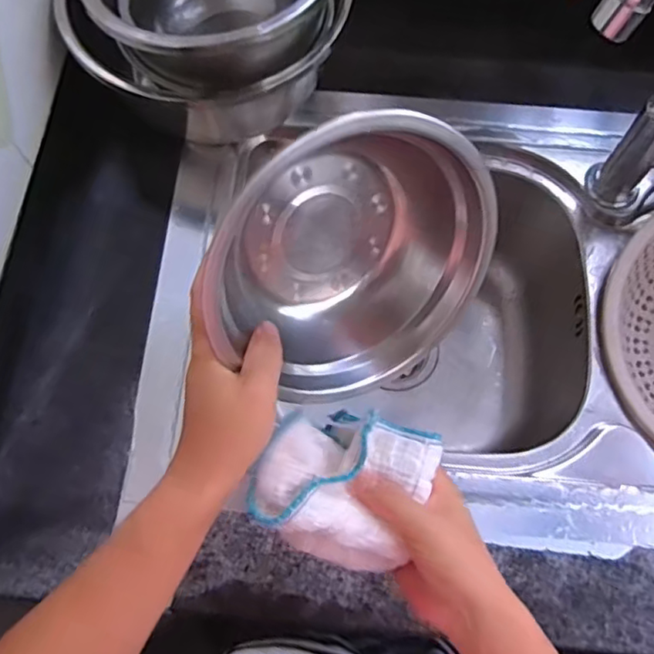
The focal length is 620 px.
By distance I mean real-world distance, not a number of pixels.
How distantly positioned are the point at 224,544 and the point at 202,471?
0.201 metres

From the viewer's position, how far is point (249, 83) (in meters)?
0.574

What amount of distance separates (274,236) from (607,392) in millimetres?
373

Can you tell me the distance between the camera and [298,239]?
16.01 inches

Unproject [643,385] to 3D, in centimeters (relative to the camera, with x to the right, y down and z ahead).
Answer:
(34.1, 6.3, 66.7)

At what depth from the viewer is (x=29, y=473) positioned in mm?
536

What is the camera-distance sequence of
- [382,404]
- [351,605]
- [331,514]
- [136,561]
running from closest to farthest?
[136,561]
[331,514]
[351,605]
[382,404]

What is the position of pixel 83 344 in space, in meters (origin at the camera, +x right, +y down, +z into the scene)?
(-0.227, 0.016, 0.577)

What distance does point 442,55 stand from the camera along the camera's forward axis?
0.714 m

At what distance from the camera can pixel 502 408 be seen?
29.62 inches

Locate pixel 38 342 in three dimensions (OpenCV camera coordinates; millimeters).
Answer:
(-266, 14, 571)

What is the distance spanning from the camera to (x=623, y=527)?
0.534 metres

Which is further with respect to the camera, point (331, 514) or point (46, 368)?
point (46, 368)

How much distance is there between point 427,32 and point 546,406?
0.440 metres

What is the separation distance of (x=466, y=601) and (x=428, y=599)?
0.109ft

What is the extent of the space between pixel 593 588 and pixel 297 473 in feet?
0.961

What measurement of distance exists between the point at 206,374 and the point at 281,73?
0.344 meters

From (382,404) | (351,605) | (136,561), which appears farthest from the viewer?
(382,404)

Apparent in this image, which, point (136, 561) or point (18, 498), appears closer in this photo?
point (136, 561)

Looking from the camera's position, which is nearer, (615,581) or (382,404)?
(615,581)

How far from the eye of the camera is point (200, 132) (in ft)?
2.040

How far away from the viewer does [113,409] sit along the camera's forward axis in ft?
1.798

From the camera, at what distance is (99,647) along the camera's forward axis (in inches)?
13.48
